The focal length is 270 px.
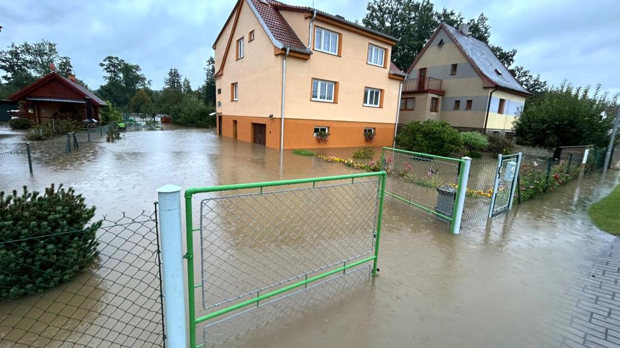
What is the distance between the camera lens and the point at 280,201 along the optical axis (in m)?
5.99

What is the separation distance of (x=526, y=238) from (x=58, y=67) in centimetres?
8561

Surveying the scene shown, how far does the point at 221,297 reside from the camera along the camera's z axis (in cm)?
306

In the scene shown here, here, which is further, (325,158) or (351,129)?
(351,129)

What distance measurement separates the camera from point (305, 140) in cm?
1606

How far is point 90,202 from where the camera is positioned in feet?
19.2

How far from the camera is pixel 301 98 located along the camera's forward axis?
15.3 meters

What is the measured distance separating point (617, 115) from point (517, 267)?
44.2 feet

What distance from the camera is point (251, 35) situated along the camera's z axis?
55.6ft

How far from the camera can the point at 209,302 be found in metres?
3.02

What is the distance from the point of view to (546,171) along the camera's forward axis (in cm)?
930

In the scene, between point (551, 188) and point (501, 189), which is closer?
point (501, 189)

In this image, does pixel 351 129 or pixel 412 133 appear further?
pixel 351 129

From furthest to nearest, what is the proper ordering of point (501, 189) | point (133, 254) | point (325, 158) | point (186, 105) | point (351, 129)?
point (186, 105), point (351, 129), point (325, 158), point (501, 189), point (133, 254)

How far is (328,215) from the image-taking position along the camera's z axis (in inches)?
229

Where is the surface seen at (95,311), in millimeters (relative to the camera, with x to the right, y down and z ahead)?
(-2187, 1399, 2783)

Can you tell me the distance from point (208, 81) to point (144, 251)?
51758mm

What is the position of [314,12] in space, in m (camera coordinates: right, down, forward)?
(0.23, -8.29, 14.06)

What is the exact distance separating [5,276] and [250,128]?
1646 cm

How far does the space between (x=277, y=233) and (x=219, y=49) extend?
22.5 m

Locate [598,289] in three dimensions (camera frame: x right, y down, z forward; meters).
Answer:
(3.72, 1.49, 3.52)

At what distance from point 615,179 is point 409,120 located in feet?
46.6

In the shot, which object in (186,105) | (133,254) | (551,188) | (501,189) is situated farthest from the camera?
(186,105)
